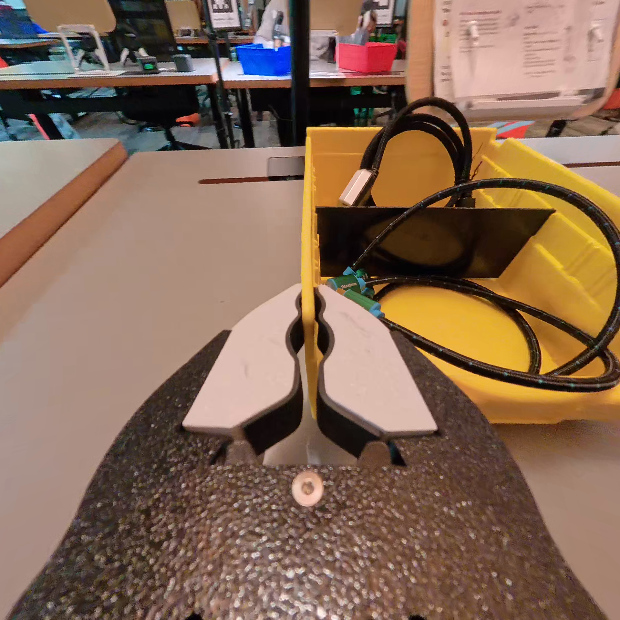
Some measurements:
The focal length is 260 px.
[request] Compute the depth of point (247, 185) in camera coordinates. Give it in millimetres. Format: JSON
[reply] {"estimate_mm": 433}
[request] Camera-to-point (488, 452) range, in millimetres? Format: JSON
[reply] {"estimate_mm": 58}
[request] Tell me the depth offset from point (138, 173) to point (2, 26). Give it in millimetres. Format: JSON
[reply] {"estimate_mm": 2790}
[request] Say how far point (488, 452) is from point (327, 320). Give it in millimetres. Format: JSON
[reply] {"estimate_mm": 60}
[request] Depth reading at point (113, 325), in millimetres? Format: JSON
[reply] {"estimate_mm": 232}
[request] For the log: distance between point (247, 185) and point (138, 173), in millimetres? Format: JSON
[reply] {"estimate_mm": 209}
